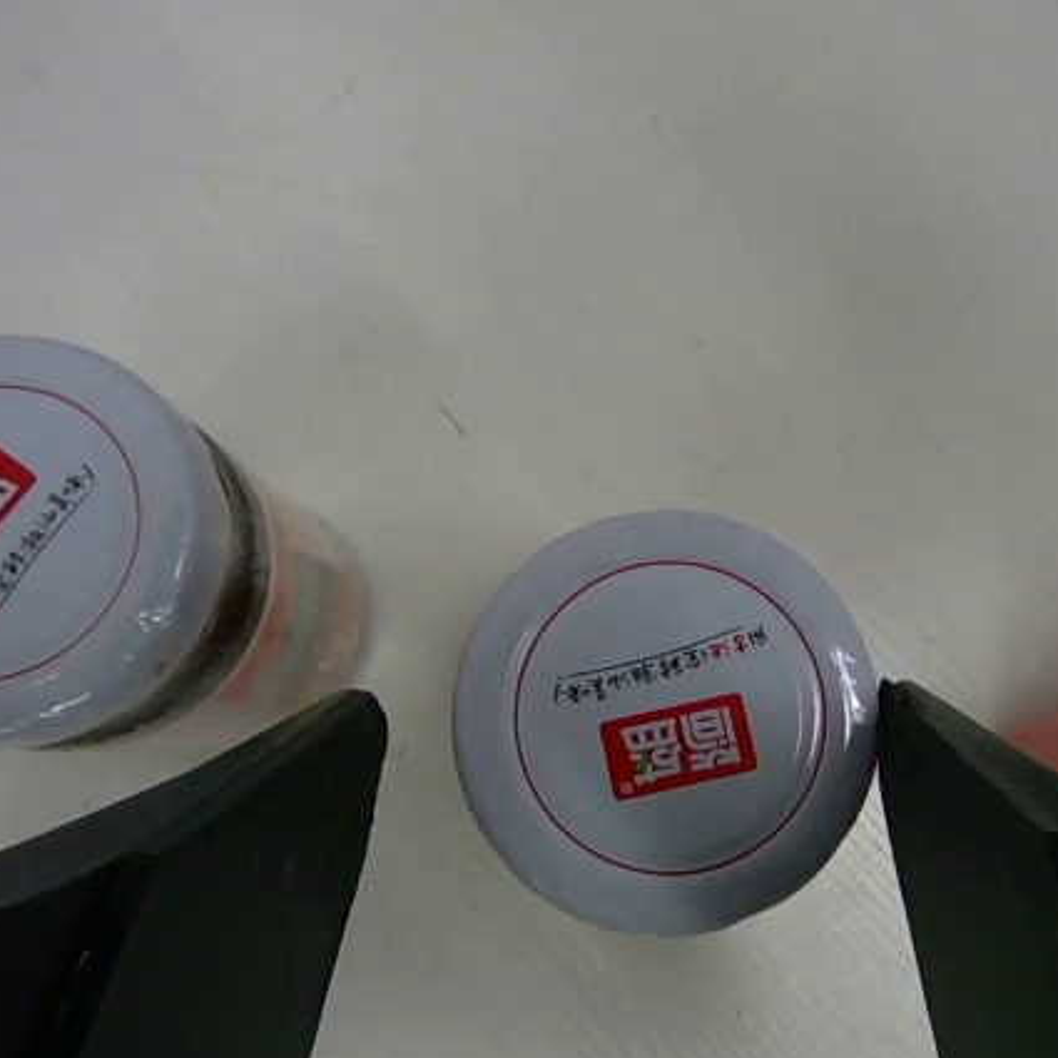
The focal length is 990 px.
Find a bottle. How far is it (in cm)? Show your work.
Position in the image: (85, 578)
Edge pixels: (113, 364), (113, 738)
Size in pixels = 738 - 364 = 374 px
Real size ≈ 5.6 cm
Depth = focal length * real size / size in pixels = 990 * 5.6 / 374 = 14.8 cm
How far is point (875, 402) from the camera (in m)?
0.249
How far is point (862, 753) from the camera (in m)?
0.141
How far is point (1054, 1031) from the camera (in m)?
0.083
